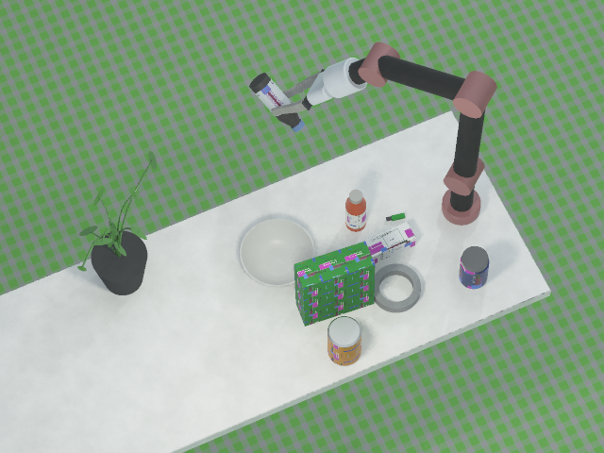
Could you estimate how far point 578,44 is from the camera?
6600mm

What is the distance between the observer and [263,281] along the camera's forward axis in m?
5.42

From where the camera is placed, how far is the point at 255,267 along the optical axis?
5.46 meters

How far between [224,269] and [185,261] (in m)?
0.09

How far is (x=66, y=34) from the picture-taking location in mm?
6644

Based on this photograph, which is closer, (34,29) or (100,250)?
(100,250)

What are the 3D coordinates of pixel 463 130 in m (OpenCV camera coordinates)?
(0.340, -0.201, 5.149)

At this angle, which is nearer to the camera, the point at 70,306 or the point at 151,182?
the point at 70,306

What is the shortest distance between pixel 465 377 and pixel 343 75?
114.6 centimetres

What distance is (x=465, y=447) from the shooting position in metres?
6.09

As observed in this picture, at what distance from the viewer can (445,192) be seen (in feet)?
18.08

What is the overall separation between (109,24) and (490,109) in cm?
106.0

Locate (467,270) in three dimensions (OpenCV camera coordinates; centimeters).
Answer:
(36.3, 9.6, 536.4)

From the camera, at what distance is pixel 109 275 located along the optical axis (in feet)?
17.53

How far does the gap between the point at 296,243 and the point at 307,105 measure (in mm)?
314

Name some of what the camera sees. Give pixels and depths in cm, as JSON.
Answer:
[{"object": "can", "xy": [344, 341], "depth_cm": 526.7}, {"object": "bottle", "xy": [275, 100], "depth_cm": 550.7}]

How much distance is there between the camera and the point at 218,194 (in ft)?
21.06

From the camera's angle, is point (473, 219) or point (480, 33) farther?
point (480, 33)
